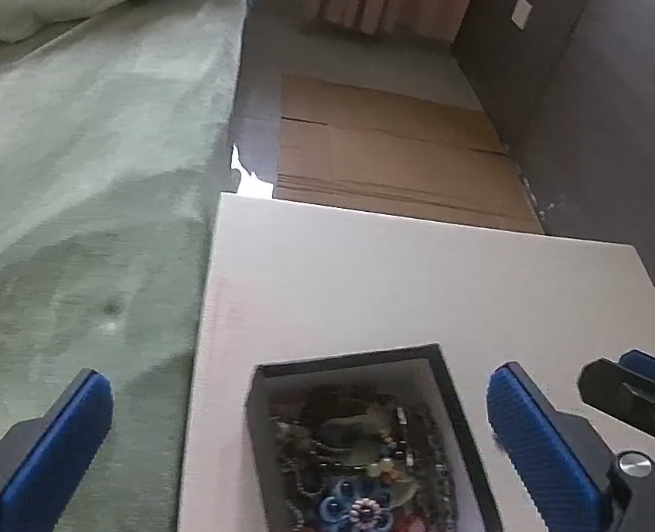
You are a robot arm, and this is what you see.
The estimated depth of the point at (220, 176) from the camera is 0.42 m.
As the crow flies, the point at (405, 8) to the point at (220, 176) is 1.49 m.
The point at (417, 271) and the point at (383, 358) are 0.14 m apart.
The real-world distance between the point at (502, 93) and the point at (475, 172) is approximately 0.36 m.
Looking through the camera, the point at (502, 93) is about 1.39 m away.
